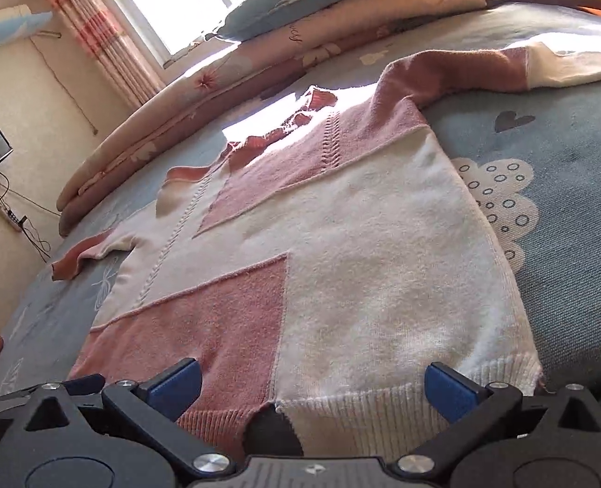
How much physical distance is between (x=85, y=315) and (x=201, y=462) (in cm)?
50.5

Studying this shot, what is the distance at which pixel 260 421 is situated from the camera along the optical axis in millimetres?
173

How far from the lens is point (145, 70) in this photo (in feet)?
7.715

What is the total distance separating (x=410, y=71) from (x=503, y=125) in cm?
14.7

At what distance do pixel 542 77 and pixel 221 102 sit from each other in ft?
3.347

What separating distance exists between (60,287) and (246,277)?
26.17 inches

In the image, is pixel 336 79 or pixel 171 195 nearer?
pixel 171 195

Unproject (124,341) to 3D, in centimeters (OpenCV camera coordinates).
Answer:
(-18.4, 9.6, 31.7)

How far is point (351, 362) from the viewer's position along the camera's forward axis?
6.79 inches

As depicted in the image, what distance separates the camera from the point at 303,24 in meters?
0.902

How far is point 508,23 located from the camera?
0.518 m

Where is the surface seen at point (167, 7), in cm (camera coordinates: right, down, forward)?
(-111.3, -201.1, 224.7)

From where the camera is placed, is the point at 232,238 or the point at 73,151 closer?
the point at 232,238

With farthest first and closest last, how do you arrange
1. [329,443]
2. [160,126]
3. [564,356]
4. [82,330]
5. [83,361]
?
1. [160,126]
2. [82,330]
3. [83,361]
4. [329,443]
5. [564,356]

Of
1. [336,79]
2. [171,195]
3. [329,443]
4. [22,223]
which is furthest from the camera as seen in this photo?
[22,223]

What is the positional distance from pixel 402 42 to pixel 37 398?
0.885 m

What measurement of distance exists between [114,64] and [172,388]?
3.071 meters

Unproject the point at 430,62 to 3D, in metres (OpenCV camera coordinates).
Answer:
(0.146, -0.214, 0.342)

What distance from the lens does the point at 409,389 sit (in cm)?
14.4

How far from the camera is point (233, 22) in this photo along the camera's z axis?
35.41 inches

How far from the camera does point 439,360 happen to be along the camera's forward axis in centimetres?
14.8

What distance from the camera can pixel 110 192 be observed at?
131.4 cm

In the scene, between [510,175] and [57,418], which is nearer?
[57,418]
